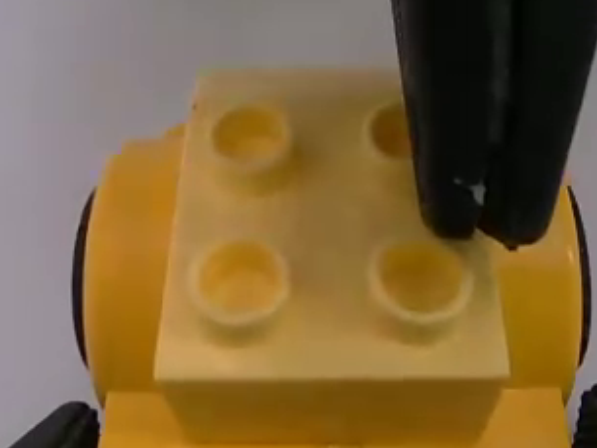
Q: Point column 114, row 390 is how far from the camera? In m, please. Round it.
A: 0.09 m
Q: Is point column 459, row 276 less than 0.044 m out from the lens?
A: Nope
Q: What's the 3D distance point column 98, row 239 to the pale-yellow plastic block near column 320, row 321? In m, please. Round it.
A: 0.03 m
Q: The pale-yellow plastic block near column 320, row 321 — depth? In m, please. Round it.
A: 0.07 m
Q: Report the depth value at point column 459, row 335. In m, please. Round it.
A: 0.07 m
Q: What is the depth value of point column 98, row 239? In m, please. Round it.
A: 0.09 m
